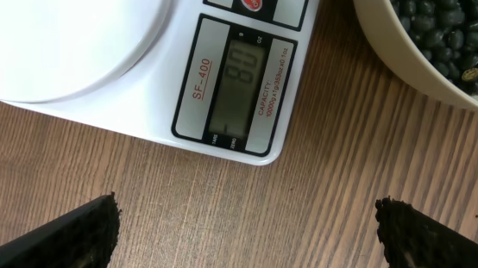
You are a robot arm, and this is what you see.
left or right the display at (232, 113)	Left
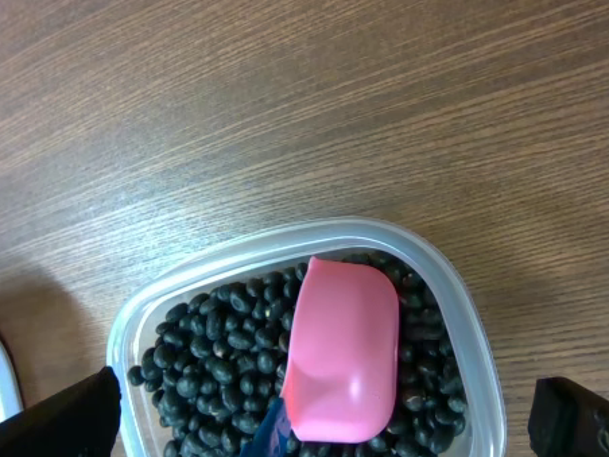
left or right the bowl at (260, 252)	Left
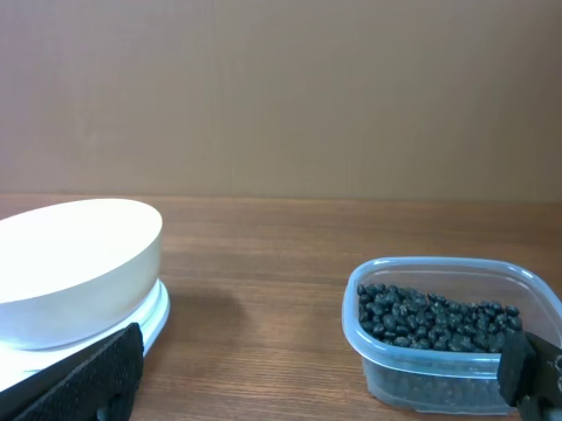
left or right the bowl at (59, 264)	Left
